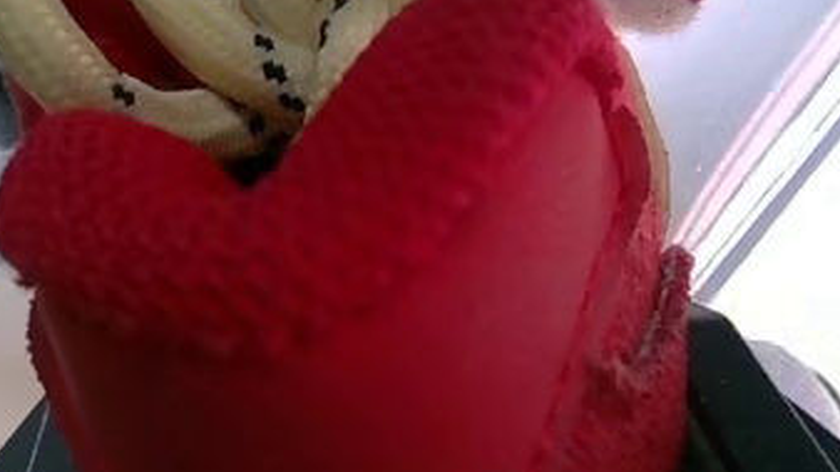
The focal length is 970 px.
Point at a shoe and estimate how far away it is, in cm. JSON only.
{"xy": [366, 378], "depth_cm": 5.9}
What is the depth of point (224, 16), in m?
0.073
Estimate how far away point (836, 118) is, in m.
1.030
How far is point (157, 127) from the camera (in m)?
0.064
